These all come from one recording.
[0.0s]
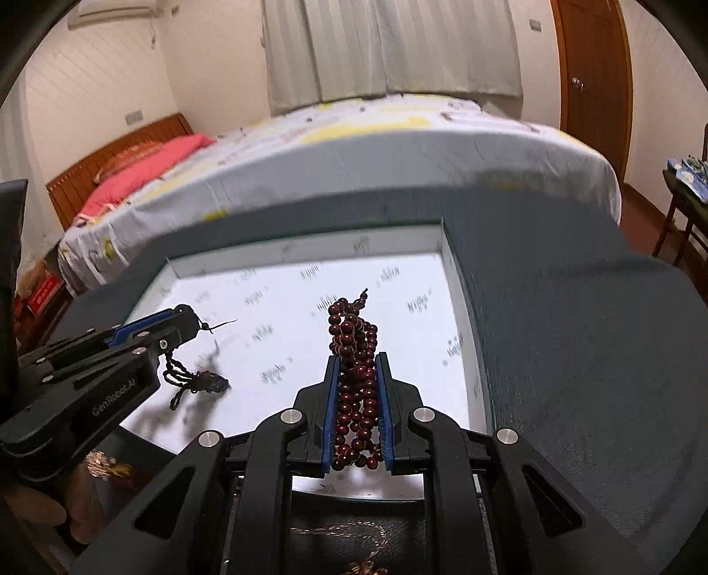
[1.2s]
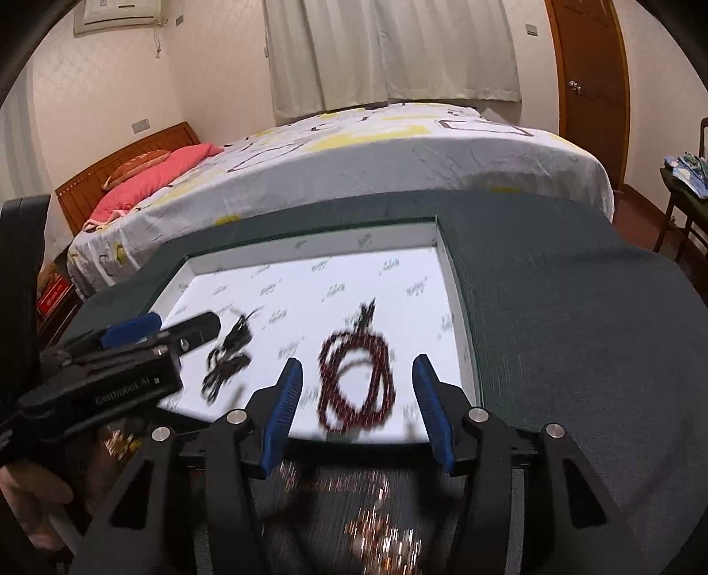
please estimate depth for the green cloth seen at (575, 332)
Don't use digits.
six inches
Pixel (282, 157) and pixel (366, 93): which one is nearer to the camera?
pixel (282, 157)
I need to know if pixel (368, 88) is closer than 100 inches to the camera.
yes
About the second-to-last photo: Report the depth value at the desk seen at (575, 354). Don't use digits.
six inches
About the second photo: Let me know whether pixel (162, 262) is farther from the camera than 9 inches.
yes
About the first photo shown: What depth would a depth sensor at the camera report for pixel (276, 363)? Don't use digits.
seven inches
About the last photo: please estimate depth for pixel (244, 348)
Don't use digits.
nine inches
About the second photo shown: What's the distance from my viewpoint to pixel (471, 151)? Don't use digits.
fifteen inches
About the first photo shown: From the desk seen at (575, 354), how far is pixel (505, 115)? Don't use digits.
seventy-five inches
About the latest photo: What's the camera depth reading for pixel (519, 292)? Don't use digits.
eight inches
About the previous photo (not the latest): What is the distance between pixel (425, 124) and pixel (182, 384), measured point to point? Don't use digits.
twenty inches
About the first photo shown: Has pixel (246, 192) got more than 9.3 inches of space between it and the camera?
yes
